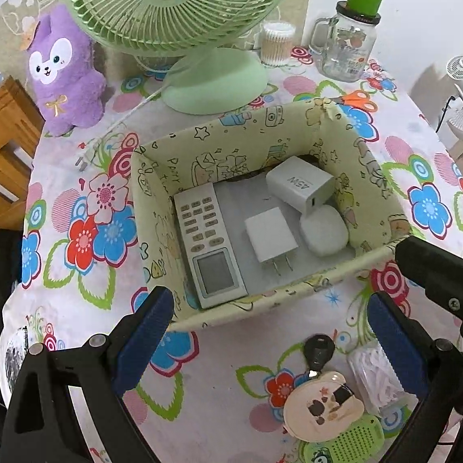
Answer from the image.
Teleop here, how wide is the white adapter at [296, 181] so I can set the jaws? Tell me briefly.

It's about 63 mm across.

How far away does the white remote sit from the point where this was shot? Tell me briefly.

That's 227 mm.

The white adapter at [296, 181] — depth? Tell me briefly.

The white adapter at [296, 181] sits about 241 mm away.

